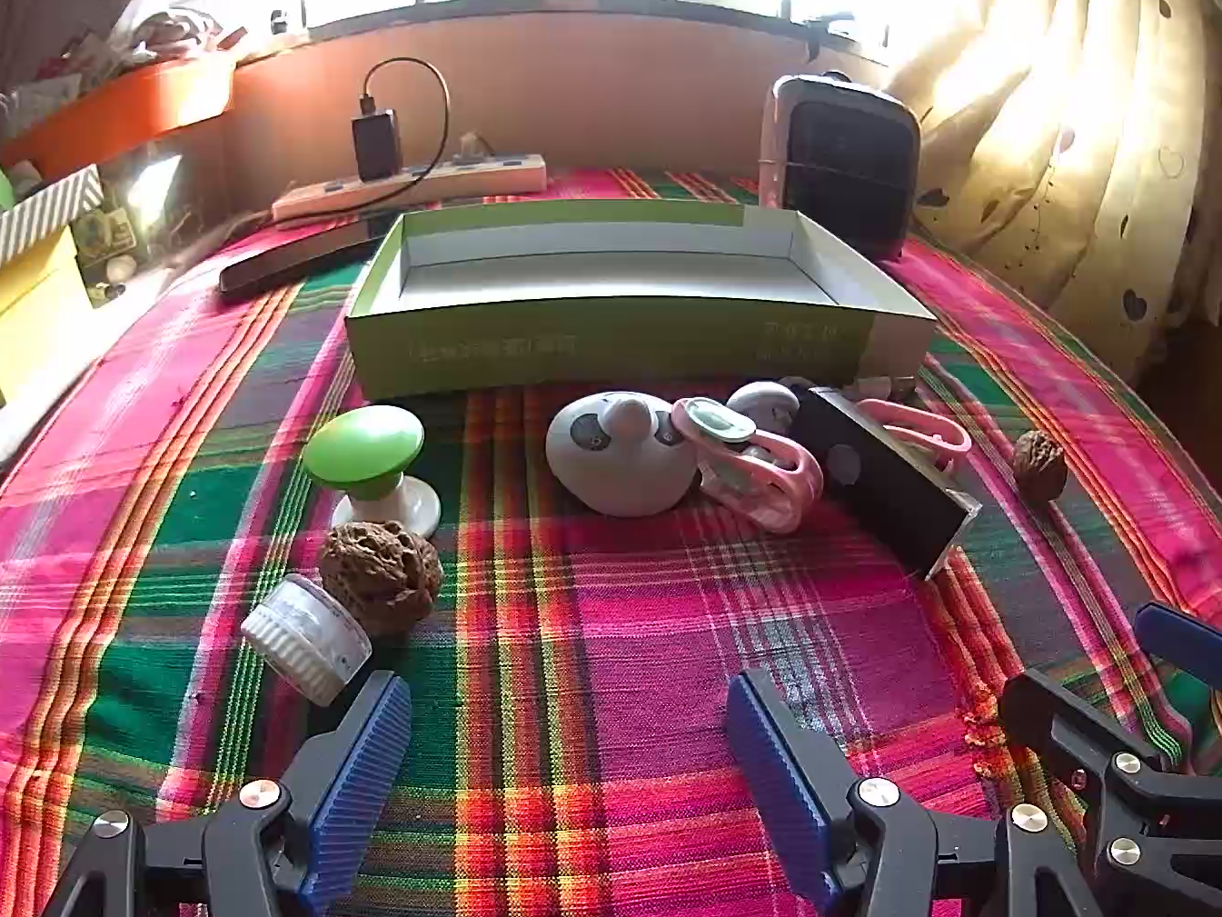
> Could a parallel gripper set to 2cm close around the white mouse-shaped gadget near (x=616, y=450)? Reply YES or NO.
NO
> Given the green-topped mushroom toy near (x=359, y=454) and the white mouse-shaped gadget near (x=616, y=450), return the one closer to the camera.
The green-topped mushroom toy
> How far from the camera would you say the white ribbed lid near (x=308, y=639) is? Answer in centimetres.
About 10.9cm
